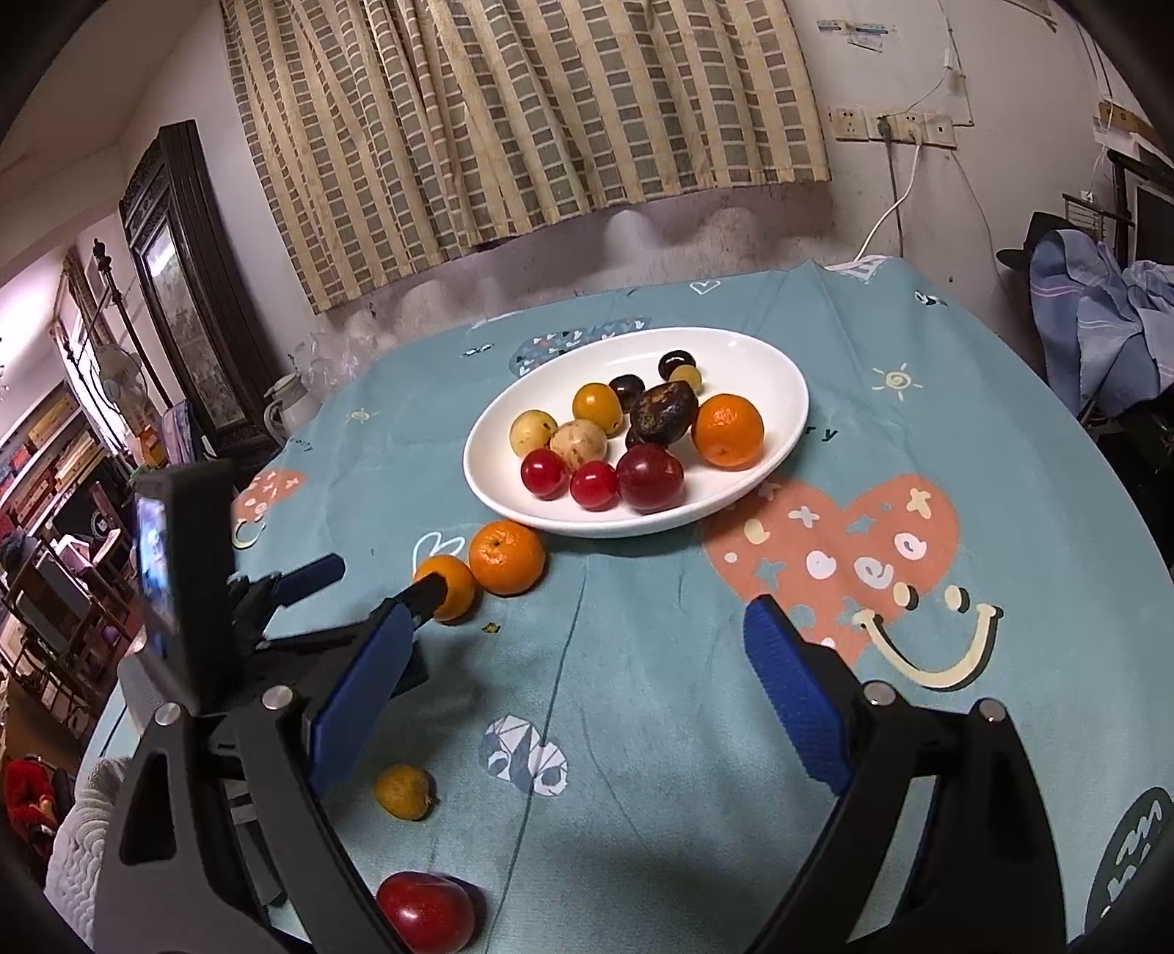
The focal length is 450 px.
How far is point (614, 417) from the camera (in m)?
0.34
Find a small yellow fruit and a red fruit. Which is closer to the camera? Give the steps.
Small yellow fruit: pixel (401, 787), depth ≈ 16.0 cm
Red fruit: pixel (593, 485), depth ≈ 27.5 cm
Comparison: 16.0 < 27.5
Closer to the camera: small yellow fruit
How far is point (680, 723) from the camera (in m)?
0.17
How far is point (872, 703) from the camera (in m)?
0.07
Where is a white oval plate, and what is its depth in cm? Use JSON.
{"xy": [735, 362], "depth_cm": 35.7}
